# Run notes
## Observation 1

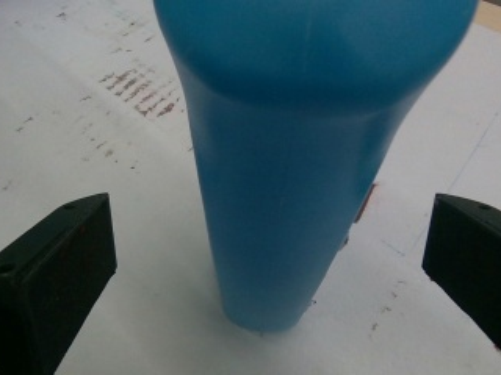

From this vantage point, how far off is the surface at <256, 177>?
6.3cm
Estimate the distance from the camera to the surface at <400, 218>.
20.9cm
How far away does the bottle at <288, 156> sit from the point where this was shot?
5.6cm
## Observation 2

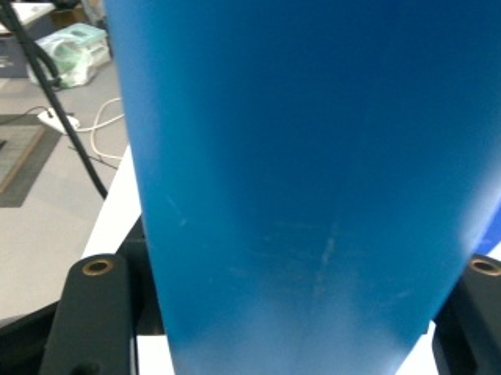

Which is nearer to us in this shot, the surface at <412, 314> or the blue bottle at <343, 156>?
The blue bottle at <343, 156>
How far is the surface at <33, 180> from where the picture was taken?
148.9cm
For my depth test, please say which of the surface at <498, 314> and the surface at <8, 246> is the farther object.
The surface at <8, 246>
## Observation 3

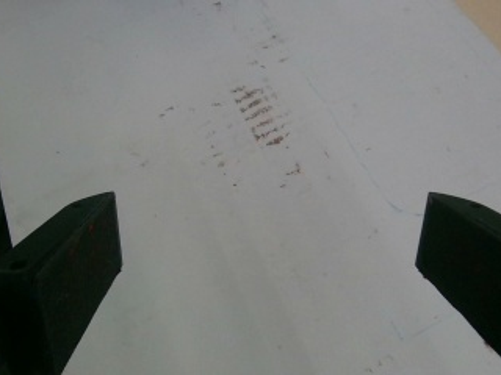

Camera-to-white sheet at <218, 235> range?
27.9cm
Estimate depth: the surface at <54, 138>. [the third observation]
30.3cm
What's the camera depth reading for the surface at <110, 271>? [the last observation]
8.9cm
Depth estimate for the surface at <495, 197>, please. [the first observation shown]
21.8cm
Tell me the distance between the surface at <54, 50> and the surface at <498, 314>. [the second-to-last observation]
276.5cm
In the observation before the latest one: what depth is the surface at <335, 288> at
5.4cm
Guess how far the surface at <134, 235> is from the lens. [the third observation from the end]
19.9cm
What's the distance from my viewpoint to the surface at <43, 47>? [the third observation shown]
34.1cm
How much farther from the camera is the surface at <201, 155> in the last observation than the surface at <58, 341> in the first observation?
23.7cm
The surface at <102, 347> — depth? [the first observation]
16.5cm
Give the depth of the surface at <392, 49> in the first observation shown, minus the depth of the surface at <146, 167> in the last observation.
-25.4cm
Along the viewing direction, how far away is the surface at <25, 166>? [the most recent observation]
29.2cm
